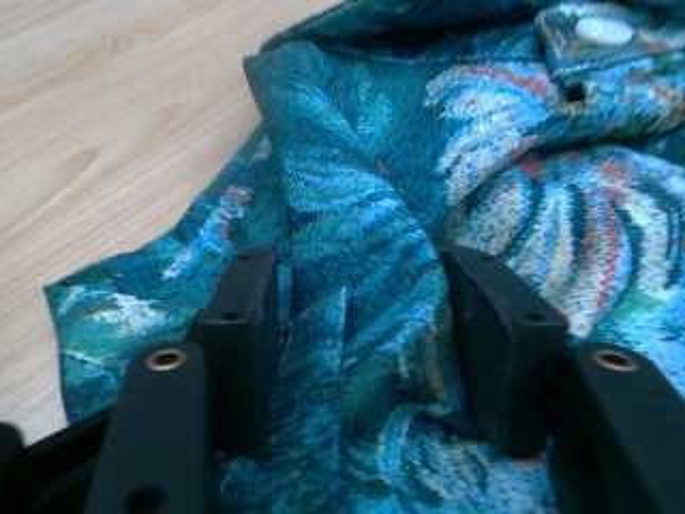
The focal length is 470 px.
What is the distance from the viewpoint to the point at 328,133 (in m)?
0.123

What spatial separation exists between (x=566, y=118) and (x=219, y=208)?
0.107 m

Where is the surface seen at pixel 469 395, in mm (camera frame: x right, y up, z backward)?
(24, -26, -88)

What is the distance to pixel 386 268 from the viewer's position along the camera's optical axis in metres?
0.098

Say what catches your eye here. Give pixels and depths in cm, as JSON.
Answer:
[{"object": "shirt", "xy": [525, 183], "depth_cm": 13.3}]

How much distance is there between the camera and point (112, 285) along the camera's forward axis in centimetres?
12.9

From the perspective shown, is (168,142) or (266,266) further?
(168,142)

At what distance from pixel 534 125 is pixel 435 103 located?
0.031 m

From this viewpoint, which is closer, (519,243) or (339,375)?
(339,375)

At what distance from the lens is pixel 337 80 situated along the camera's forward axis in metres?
0.156

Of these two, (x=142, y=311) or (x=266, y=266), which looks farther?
(x=142, y=311)

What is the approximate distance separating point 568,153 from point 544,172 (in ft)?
0.048

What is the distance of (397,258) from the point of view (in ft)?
0.323

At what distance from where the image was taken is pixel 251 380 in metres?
0.074

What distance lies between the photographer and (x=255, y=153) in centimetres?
16.2

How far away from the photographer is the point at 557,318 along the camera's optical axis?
0.242 feet

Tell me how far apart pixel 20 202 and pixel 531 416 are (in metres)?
0.177

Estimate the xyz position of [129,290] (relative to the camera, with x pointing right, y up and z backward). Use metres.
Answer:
(-0.060, -0.009, -0.128)
